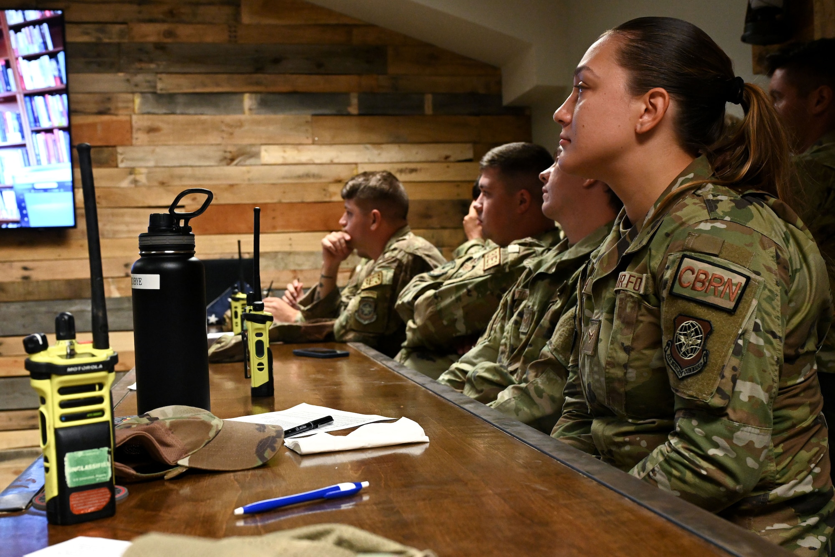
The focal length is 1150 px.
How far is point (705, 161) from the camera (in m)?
1.515
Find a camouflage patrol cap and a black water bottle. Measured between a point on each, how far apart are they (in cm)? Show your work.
Camouflage patrol cap: pixel (190, 444), depth ≈ 128.3 cm
Black water bottle: pixel (170, 312), depth ≈ 138.2 cm
Offset across the image ≈ 15.1 cm
Depth offset = 138.2 - 128.3 = 9.9 cm
Distance = √(offset across the image² + depth offset²) = √(15.1² + 9.9²) = 18.1 cm
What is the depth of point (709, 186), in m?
1.460
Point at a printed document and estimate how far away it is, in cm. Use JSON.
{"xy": [309, 415], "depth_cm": 152.6}
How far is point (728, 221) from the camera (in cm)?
138.3
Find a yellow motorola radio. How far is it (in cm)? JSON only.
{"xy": [77, 394], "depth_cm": 108.6}
